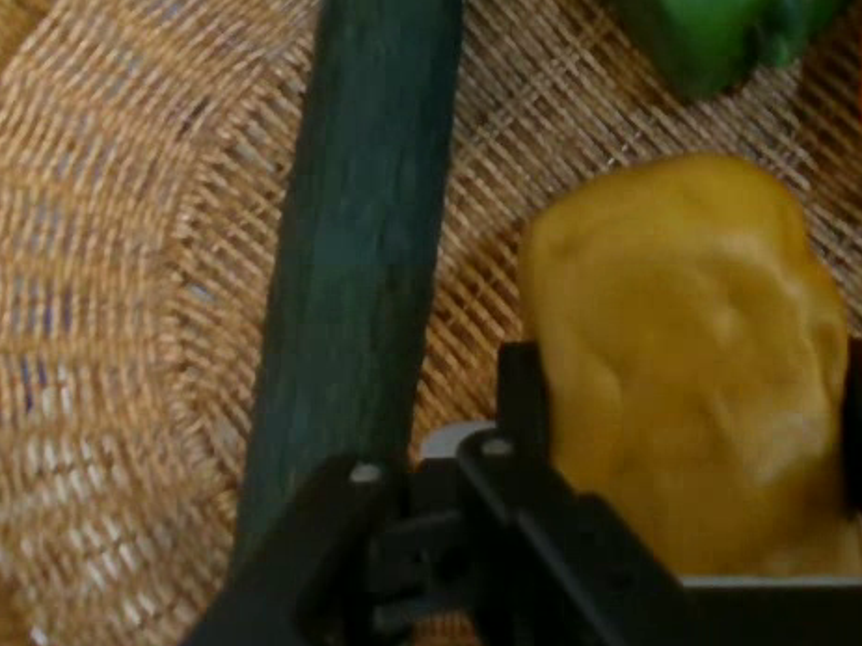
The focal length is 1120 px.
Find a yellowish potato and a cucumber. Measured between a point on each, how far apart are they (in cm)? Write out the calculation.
Yellowish potato: at (689, 354), depth: about 16.4 cm
Cucumber: at (367, 207), depth: about 28.3 cm
Offset across the image: about 6.2 cm
Depth offset = 28.3 - 16.4 = 11.9 cm
Total distance = sqrt(offset across the image^2 + depth offset^2) = sqrt(6.2^2 + 11.9^2) = 13.4 cm
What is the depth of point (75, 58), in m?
0.32
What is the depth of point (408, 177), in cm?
28.7
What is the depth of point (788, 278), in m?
0.17
